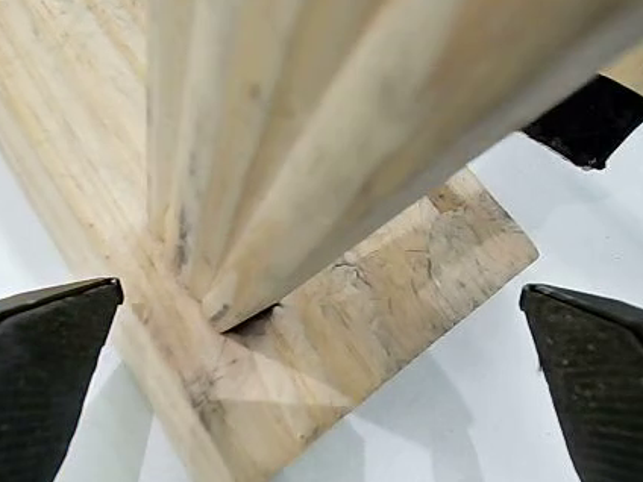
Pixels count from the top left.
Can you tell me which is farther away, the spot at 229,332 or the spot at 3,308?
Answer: the spot at 229,332
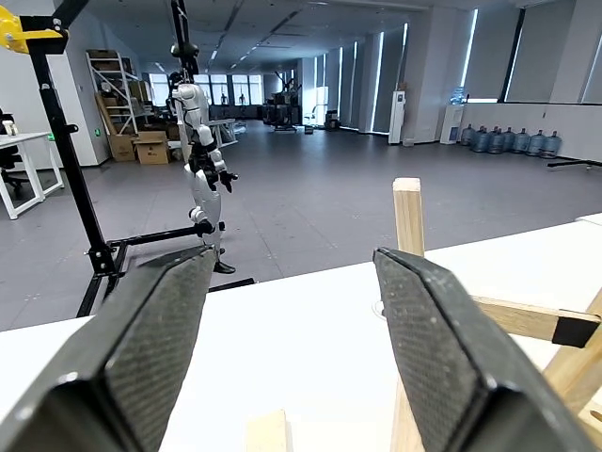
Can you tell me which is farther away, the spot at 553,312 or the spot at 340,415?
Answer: the spot at 340,415
